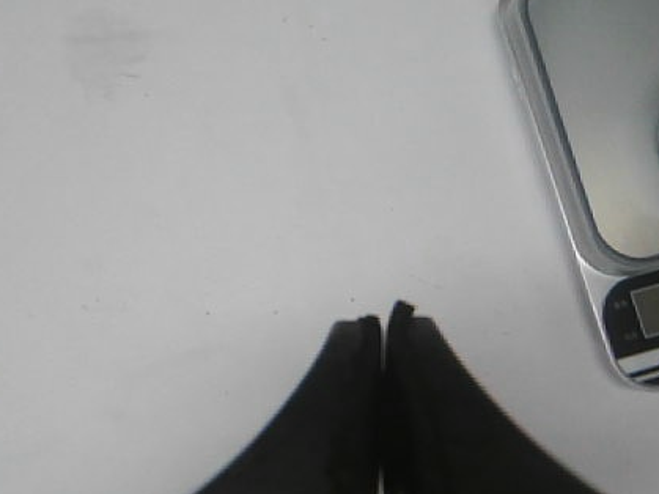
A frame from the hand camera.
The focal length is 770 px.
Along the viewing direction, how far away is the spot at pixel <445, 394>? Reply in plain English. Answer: The distance from the camera to the spot at pixel <445, 394> is 9.6 centimetres.
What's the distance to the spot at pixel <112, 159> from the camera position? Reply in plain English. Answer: Relative to the camera, the spot at pixel <112, 159> sits at a depth of 36.9 centimetres.
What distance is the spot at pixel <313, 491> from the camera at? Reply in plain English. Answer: The depth of the spot at pixel <313, 491> is 7.4 centimetres.
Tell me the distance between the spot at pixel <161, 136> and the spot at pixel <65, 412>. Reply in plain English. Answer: The segment joining the spot at pixel <161, 136> and the spot at pixel <65, 412> has a length of 13.0 centimetres.
